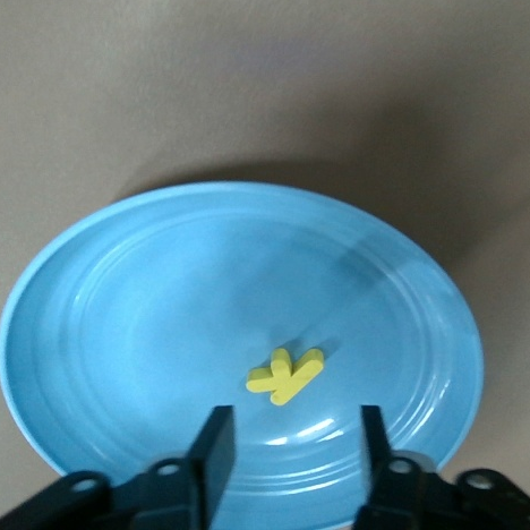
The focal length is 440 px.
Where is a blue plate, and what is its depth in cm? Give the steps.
Position in the image: (129, 327)
Edges: (22, 273), (465, 434)
Apparent span = sqrt((465 - 22)**2 + (434 - 273)**2) = 471 px
Actual span ~ 18.9 cm
Depth = focal length * actual span / apparent span = 440 * 18.9 / 471 = 17.7 cm
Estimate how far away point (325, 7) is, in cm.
14.1
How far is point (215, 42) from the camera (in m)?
0.144
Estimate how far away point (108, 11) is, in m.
0.139
